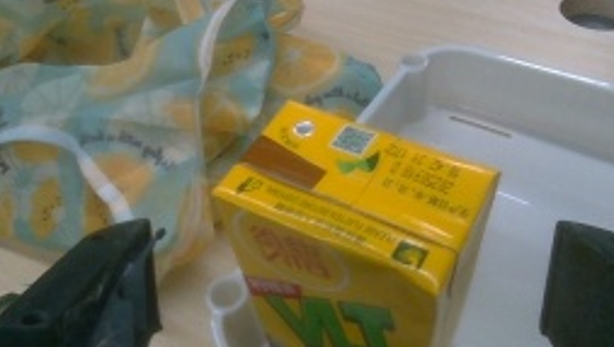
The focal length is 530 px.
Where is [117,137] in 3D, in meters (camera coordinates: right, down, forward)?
(-0.086, -0.016, 0.241)

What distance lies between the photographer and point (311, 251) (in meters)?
0.131

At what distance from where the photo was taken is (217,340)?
0.613 ft

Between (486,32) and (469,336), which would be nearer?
(469,336)

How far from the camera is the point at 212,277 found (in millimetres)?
250

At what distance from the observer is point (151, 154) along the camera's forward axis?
23.9 centimetres

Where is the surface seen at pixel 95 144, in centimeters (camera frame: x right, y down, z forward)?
(-9.6, -1.3, 24.0)

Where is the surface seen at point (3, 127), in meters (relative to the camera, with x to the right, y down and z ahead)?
(-0.152, -0.023, 0.263)

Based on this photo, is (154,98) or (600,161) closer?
(154,98)

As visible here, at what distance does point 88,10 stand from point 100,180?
0.182 m

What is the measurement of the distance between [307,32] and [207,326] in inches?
9.00

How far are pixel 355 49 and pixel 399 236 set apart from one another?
0.259 m

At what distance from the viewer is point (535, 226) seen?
0.252 metres

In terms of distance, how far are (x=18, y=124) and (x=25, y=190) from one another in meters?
0.033

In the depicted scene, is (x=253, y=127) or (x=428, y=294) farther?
(x=253, y=127)

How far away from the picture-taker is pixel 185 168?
9.13 inches

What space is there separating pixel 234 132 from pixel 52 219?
9.8 cm

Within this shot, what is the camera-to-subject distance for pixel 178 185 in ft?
0.742

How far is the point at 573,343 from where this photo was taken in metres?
0.089

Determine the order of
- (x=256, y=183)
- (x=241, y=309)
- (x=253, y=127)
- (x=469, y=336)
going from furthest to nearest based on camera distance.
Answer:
(x=253, y=127), (x=469, y=336), (x=241, y=309), (x=256, y=183)

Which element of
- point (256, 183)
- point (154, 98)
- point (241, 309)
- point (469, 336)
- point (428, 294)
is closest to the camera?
point (428, 294)

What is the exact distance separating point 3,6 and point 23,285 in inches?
6.83

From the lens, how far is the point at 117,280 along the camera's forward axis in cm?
7.8
